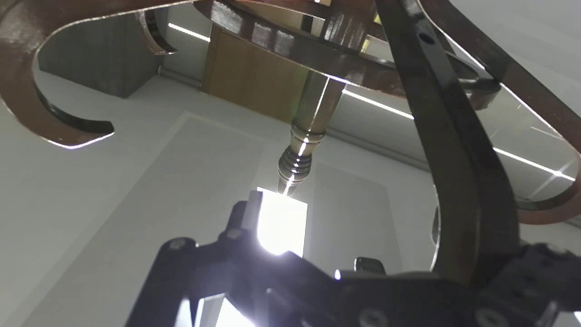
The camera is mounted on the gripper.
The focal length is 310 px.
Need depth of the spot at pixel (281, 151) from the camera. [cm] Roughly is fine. 148 centimeters
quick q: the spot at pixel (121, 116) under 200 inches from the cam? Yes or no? yes
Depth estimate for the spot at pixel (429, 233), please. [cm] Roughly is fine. 210 centimeters
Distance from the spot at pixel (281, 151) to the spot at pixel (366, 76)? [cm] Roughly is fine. 130 centimeters
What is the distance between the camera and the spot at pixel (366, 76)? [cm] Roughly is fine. 18 centimeters
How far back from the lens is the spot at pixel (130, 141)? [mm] 1845 millimeters
